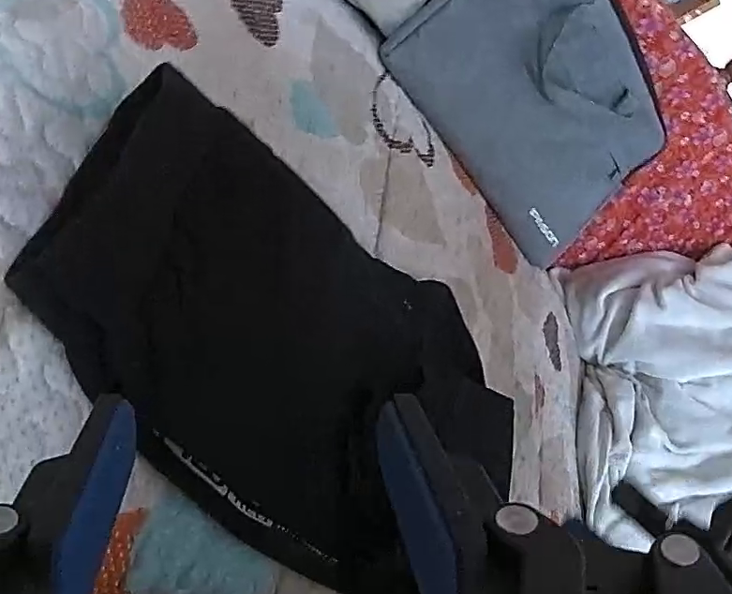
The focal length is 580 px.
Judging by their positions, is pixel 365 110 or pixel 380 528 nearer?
pixel 380 528

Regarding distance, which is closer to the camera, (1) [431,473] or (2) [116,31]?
(1) [431,473]

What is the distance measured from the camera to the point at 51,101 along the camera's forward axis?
0.216 meters

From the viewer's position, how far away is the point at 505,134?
2.096ft

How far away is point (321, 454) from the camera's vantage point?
11.27 inches

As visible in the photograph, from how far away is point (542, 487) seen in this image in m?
0.589

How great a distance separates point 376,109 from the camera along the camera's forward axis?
1.675ft

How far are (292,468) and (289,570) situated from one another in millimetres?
54

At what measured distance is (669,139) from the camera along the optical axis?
28.94 inches

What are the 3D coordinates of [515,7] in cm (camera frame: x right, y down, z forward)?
(17.3, -30.5, 55.5)

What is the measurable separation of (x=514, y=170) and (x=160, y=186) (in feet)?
1.752

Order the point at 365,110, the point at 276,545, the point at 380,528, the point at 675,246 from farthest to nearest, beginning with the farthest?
the point at 675,246
the point at 365,110
the point at 380,528
the point at 276,545

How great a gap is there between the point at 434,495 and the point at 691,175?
87.5cm

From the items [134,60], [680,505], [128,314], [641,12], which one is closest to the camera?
[128,314]

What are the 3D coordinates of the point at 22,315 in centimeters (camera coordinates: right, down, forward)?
(-12.0, 0.8, 17.7)

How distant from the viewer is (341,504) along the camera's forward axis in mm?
286

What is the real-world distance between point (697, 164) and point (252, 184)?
0.768 m

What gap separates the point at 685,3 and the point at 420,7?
15.264ft

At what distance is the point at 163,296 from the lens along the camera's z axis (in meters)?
0.218

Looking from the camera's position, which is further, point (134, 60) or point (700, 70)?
point (700, 70)

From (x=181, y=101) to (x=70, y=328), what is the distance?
0.108m

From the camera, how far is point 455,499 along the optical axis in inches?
3.43

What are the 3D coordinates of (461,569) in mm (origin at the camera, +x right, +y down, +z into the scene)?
(15, 38, 75)
